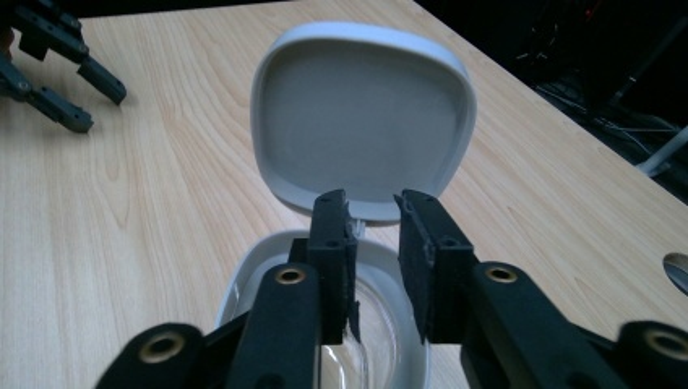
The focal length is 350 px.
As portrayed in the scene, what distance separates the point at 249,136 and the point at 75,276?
0.171 metres

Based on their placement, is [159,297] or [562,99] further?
[562,99]

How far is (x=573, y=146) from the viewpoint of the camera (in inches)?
15.29

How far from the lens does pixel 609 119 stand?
168.6cm

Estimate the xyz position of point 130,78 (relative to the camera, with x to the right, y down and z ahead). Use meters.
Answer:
(-0.217, -0.118, 0.357)

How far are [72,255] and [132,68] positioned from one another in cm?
22.2

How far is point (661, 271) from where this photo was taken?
294 mm

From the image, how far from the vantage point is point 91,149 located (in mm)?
292

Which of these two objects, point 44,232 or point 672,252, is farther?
point 672,252

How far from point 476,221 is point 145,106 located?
32.2cm

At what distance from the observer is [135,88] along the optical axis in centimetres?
34.9

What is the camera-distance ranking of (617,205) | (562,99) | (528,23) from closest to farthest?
1. (617,205)
2. (528,23)
3. (562,99)

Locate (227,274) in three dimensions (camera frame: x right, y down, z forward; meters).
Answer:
(-0.079, 0.055, 0.240)

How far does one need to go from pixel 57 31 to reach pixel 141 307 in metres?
0.240

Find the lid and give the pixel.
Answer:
[362, 109]

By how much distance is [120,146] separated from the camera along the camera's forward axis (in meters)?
0.298

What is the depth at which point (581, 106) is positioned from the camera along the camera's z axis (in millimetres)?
1723

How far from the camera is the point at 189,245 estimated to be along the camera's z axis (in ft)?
0.818
